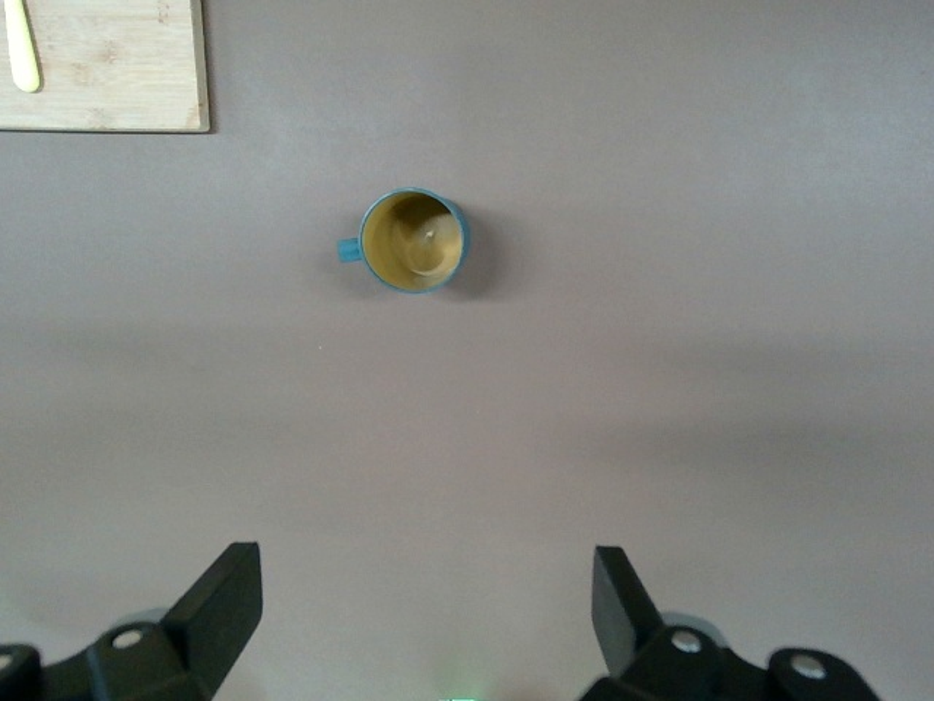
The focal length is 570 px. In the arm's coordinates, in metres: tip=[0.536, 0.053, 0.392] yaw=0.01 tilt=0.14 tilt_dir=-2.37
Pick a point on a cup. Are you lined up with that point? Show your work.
Cup: at (413, 241)
Where the gripper would land: (496, 329)
Gap right in the picture ≈ -0.077 m
Gap up in the picture ≈ 0.084 m
Picture right, in the arm's axes = (cos(yaw), sin(yaw)) = (cos(0.01), sin(0.01)) = (1.000, 0.010)
Picture up, in the arm's axes = (-sin(yaw), cos(yaw)) = (-0.010, 1.000)
Move = gap right * picture right + gap up * picture up = -0.077 * (1.000, 0.010) + 0.084 * (-0.010, 1.000) = (-0.078, 0.083) m
Goal = tip + move = (0.536, 0.053) + (-0.078, 0.083) = (0.458, 0.136) m
Distance to move = sqrt((-0.078)^2 + 0.083^2) = 0.114 m
Lined up (within 0.02 m)? 0.114 >= 0.02, so no
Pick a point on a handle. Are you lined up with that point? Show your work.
Handle: at (348, 247)
Where the gripper would land: (496, 329)
Gap right in the picture ≈ -0.135 m
Gap up in the picture ≈ 0.079 m
Picture right, in the arm's axes = (cos(yaw), sin(yaw)) = (cos(0.01), sin(0.01)) = (1.000, 0.010)
Picture up, in the arm's axes = (-sin(yaw), cos(yaw)) = (-0.010, 1.000)
Move = gap right * picture right + gap up * picture up = -0.135 * (1.000, 0.010) + 0.079 * (-0.010, 1.000) = (-0.136, 0.078) m
Goal = tip + move = (0.536, 0.053) + (-0.136, 0.078) = (0.400, 0.131) m
Distance to move = sqrt((-0.136)^2 + 0.078^2) = 0.157 m
Lined up (within 0.02 m)? 0.157 >= 0.02, so no
